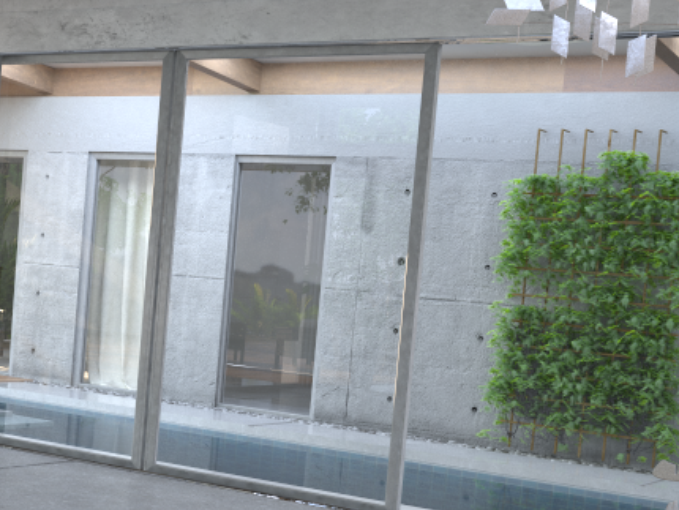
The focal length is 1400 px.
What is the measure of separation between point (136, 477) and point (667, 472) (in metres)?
4.73

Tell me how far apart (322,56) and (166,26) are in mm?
1098

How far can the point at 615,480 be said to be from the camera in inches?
425

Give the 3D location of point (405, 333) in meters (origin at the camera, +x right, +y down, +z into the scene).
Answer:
(0.37, 0.46, 8.17)

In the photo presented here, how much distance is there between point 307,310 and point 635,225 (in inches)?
168

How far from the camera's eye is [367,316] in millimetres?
8311

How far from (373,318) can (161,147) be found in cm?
189

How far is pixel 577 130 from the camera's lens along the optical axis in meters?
12.1

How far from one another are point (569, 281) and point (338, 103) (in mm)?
3969

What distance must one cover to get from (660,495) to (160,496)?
14.0 feet

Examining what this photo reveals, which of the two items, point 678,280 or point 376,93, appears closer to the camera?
point 376,93

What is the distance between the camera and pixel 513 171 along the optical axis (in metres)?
12.4

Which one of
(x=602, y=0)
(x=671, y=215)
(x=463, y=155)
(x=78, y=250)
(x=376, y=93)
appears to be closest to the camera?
(x=602, y=0)

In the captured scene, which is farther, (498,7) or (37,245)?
(37,245)

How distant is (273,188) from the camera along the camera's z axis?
28.4 ft

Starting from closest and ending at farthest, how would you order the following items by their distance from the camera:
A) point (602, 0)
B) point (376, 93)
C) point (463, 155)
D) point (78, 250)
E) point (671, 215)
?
1. point (602, 0)
2. point (376, 93)
3. point (78, 250)
4. point (671, 215)
5. point (463, 155)

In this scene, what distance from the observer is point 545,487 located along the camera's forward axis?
34.9ft

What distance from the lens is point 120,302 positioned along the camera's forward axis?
917 centimetres

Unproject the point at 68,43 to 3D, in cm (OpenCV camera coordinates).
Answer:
(-181, -142, 932)

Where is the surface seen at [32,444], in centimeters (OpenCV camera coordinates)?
(-211, 131, 946)

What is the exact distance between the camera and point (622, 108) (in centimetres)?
1196

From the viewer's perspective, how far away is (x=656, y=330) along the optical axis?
37.9 ft

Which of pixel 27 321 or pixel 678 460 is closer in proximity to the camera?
pixel 27 321
